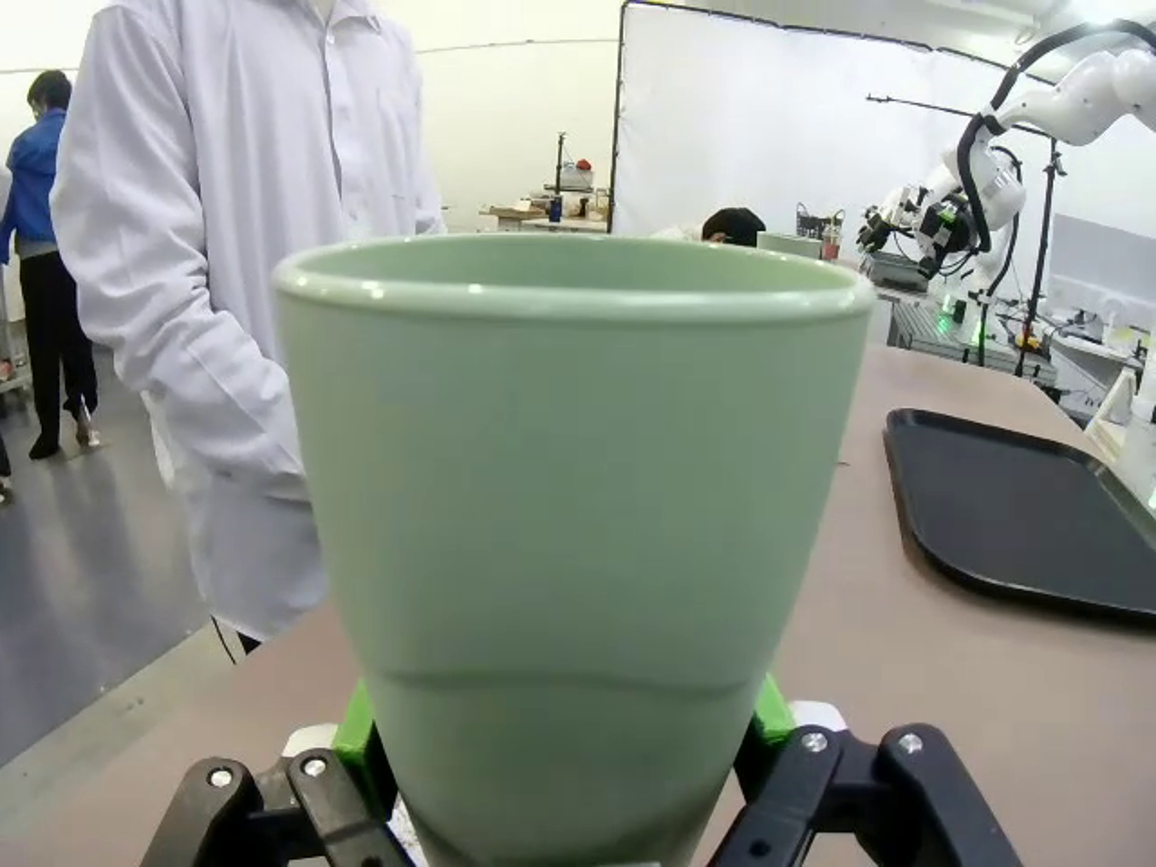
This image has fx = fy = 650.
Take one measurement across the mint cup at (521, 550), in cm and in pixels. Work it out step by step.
Physical size ≈ 5.8 cm
Edges: (324, 550), (810, 550)
Apparent size = 810 - 324 = 486 px
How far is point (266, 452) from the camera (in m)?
0.49
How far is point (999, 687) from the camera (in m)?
0.26
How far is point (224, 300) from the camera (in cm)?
48.3
